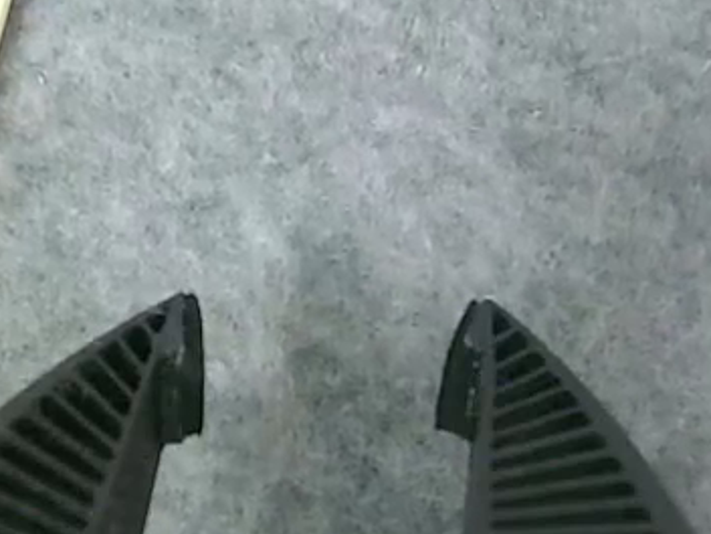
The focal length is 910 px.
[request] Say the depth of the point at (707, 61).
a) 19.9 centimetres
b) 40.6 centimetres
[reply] a) 19.9 centimetres
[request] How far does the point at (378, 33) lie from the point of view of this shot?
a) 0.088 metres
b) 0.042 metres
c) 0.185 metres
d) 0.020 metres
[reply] c) 0.185 metres
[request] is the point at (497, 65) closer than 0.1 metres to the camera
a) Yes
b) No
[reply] b) No
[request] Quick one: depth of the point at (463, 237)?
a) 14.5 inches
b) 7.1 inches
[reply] b) 7.1 inches
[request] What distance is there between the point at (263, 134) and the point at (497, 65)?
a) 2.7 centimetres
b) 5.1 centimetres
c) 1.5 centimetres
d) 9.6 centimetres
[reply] b) 5.1 centimetres
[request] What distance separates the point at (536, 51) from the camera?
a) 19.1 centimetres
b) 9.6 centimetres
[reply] a) 19.1 centimetres
